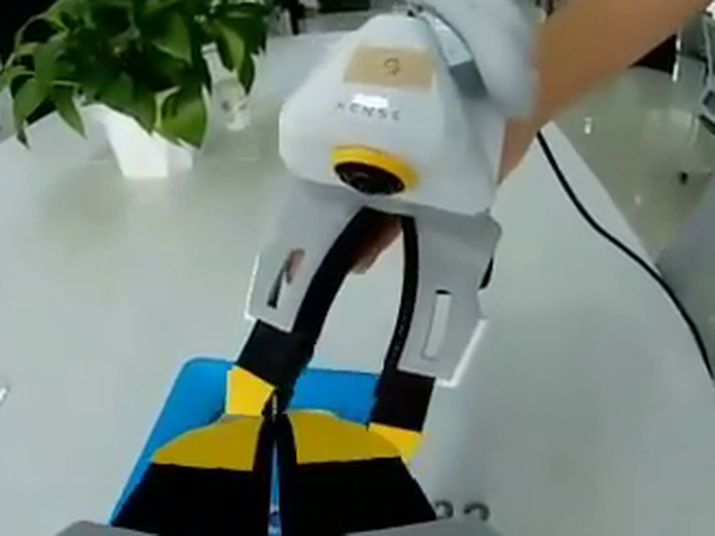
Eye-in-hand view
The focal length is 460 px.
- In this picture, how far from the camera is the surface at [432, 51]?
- 0.120 metres
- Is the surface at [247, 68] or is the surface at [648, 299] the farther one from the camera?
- the surface at [247, 68]
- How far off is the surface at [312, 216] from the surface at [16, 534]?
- 0.271 metres
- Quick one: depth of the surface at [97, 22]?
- 0.415 metres
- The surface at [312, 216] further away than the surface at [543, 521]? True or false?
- false
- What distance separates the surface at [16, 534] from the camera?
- 0.194 metres
